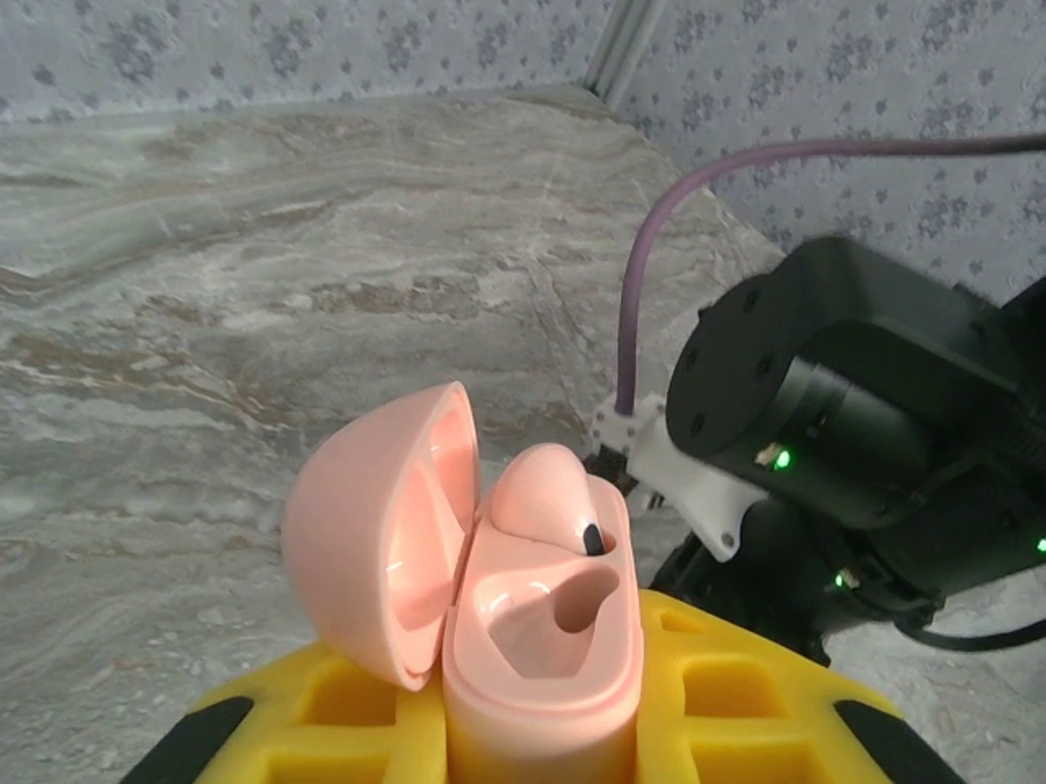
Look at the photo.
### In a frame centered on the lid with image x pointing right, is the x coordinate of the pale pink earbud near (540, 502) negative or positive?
positive

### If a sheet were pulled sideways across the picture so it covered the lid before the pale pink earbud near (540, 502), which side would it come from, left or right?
left

